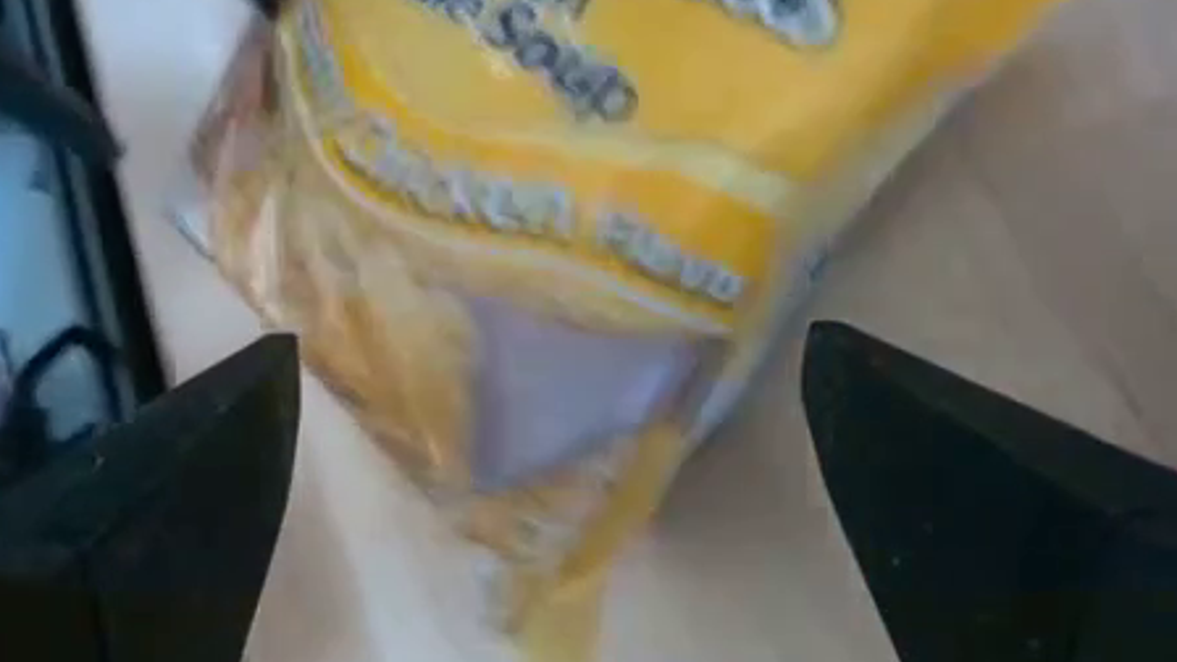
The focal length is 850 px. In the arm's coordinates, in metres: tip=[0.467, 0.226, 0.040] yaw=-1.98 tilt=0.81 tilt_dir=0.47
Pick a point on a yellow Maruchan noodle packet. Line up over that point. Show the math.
Yellow Maruchan noodle packet: pixel (602, 74)
Going straight down, the gripper lands at: (556, 368)
Error right in the image ≈ 0.009 m
Error up in the image ≈ 0.038 m
Image right, in the arm's axes = (cos(yaw), sin(yaw)) = (cos(-1.98), sin(-1.98)) = (-0.398, -0.917)
Image up, in the arm's axes = (-sin(yaw), cos(yaw)) = (0.917, -0.398)
Move = error right · image right + error up · image up = 0.009 · (-0.398, -0.917) + 0.038 · (0.917, -0.398) = (0.031, -0.023) m
Goal = tip + move = (0.467, 0.226) + (0.031, -0.023) = (0.498, 0.203) m
Distance to move = √(0.031² + (-0.023)²) = 0.039 m
Lined up already (within 0.02 m)? 0.039 ≥ 0.02, so no
